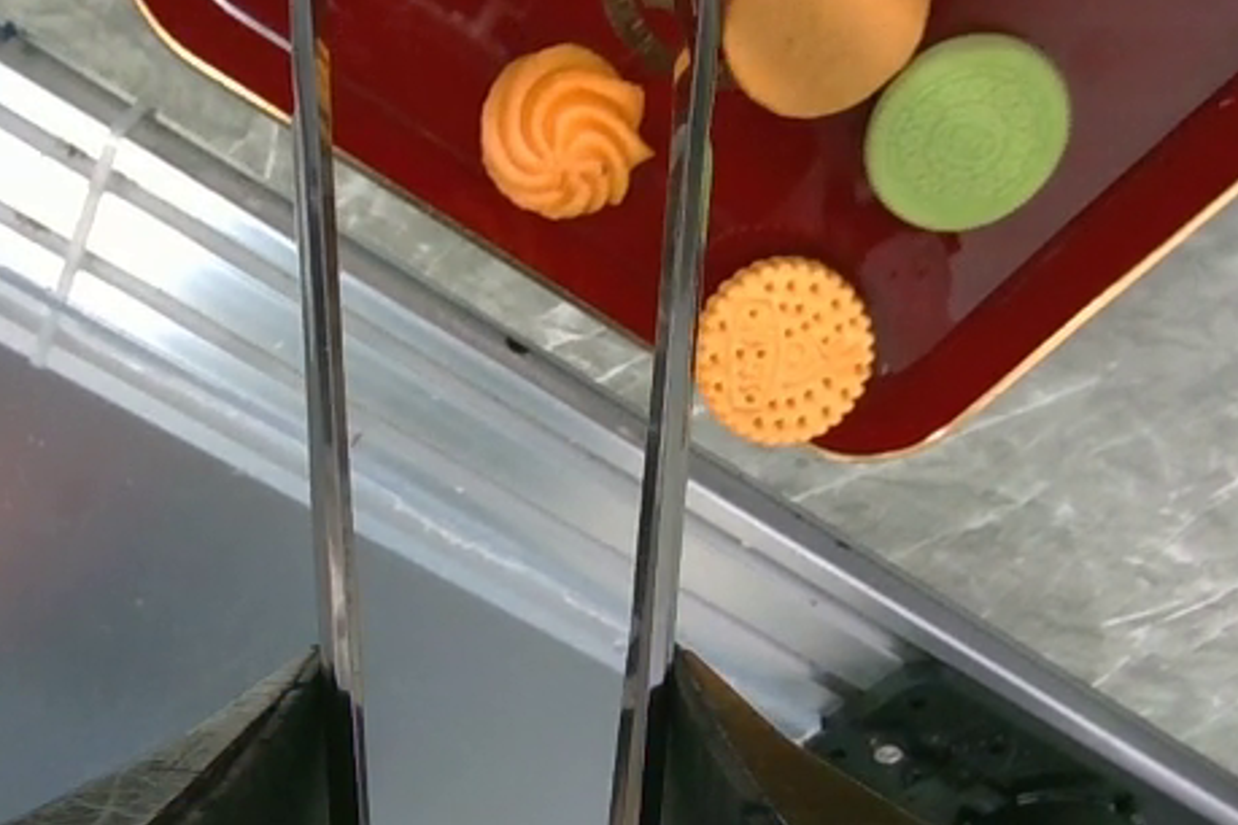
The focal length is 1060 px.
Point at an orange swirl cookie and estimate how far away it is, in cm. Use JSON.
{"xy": [559, 119], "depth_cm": 24.9}
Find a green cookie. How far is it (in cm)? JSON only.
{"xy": [975, 125], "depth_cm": 24.0}
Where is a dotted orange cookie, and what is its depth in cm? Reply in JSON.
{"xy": [788, 335], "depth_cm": 27.3}
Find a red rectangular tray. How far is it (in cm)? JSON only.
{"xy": [1206, 25], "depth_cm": 22.8}
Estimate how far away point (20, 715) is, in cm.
47.1
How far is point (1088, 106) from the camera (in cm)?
24.2
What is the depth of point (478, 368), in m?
0.32
